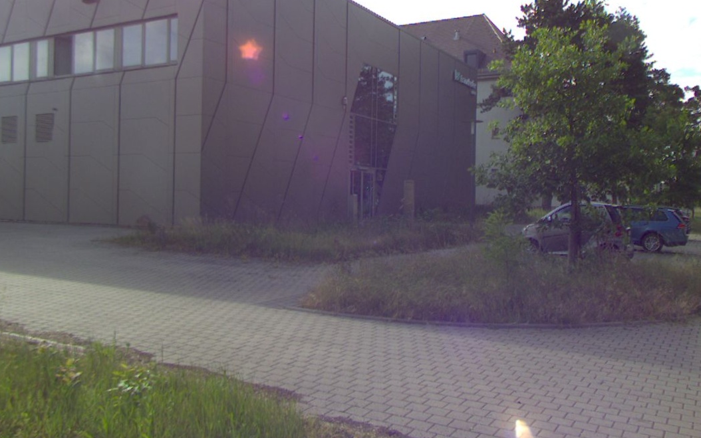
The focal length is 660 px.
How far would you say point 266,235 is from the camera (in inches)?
609

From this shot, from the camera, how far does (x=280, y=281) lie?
36.3 feet

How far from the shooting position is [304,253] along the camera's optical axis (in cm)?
1459

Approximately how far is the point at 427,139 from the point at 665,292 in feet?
94.9

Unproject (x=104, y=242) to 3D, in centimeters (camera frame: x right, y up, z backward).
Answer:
(-635, -59, -1697)

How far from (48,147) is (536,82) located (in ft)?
63.4

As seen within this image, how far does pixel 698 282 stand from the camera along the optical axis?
34.0 feet

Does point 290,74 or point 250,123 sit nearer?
point 250,123

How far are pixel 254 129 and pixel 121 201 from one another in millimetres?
5324

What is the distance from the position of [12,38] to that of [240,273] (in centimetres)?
2015

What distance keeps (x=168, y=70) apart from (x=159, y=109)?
1.29m

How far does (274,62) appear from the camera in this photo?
2484 cm

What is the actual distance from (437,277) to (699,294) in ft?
13.6

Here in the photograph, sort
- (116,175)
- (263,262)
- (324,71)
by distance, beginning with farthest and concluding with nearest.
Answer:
(324,71) → (116,175) → (263,262)

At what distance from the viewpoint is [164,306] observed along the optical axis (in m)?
8.51

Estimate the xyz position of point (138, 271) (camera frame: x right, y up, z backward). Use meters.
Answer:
(-3.85, -0.92, -11.96)

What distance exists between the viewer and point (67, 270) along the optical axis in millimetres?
12010

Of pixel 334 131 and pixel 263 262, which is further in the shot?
pixel 334 131

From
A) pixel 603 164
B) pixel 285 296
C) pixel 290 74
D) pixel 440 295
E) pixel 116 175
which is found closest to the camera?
pixel 440 295

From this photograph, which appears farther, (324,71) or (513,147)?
(324,71)

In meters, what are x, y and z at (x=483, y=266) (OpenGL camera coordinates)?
(1.94, -0.67, -9.71)

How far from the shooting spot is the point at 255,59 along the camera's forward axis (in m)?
23.8

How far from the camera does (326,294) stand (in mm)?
8796
